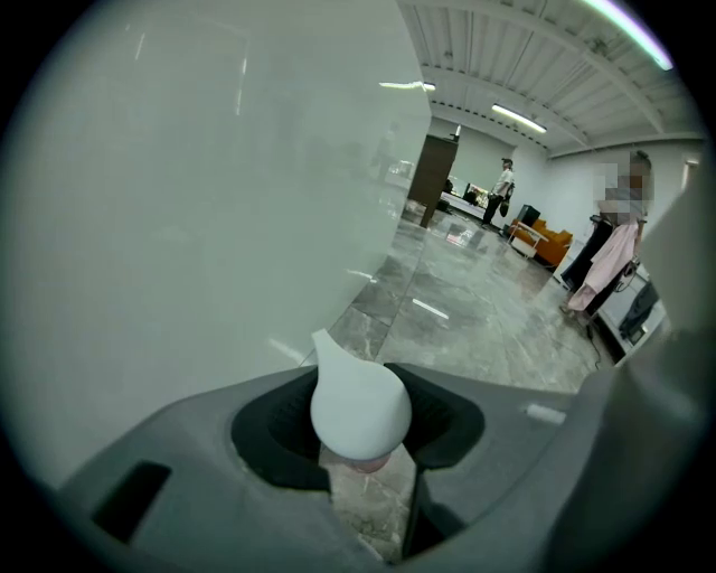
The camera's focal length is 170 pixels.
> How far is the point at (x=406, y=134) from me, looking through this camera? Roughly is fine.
Roughly 28 cm.
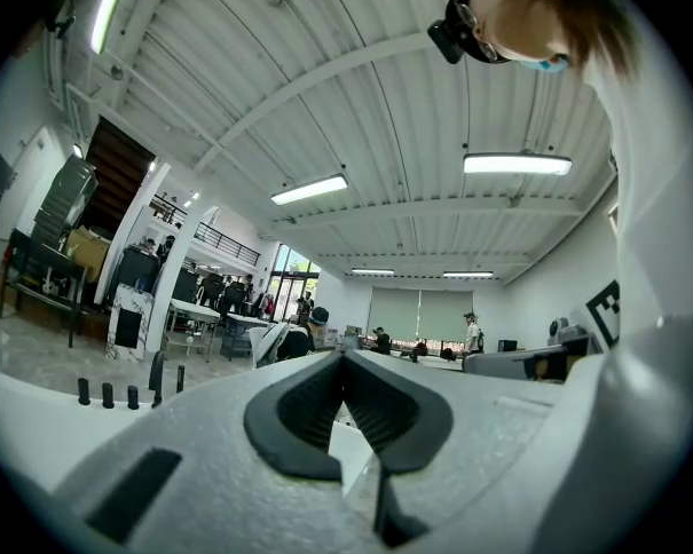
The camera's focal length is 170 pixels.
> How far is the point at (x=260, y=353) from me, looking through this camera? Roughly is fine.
Roughly 134 cm.
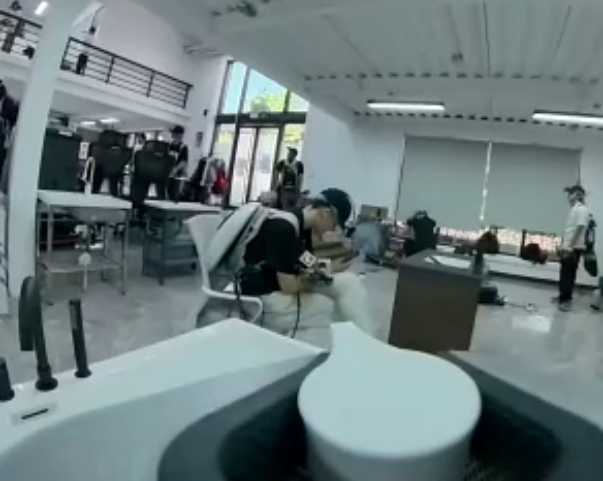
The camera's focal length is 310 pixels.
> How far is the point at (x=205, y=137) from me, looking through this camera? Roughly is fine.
Roughly 563 cm.
